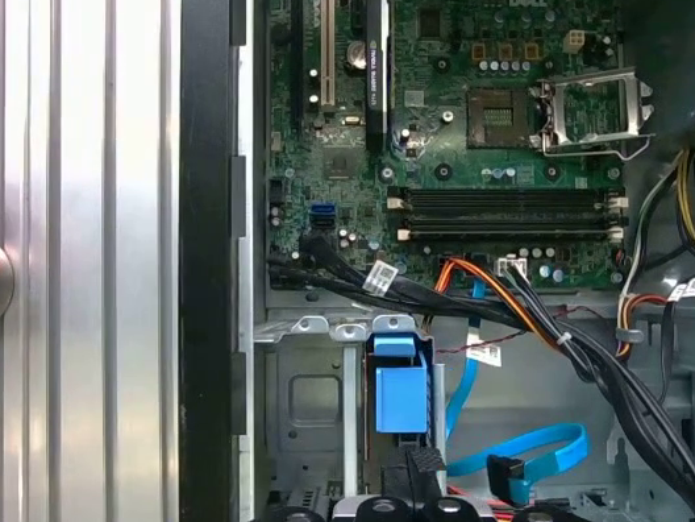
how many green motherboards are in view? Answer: Just one.
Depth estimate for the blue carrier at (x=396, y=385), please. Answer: 21.2 cm
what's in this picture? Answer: The inside of an open desktop computer, with a green motherboard at the top, bundled cables across the middle and a ribbed metal surface on the left.
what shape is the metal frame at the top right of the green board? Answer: It's an open, roughly rectangular frame.
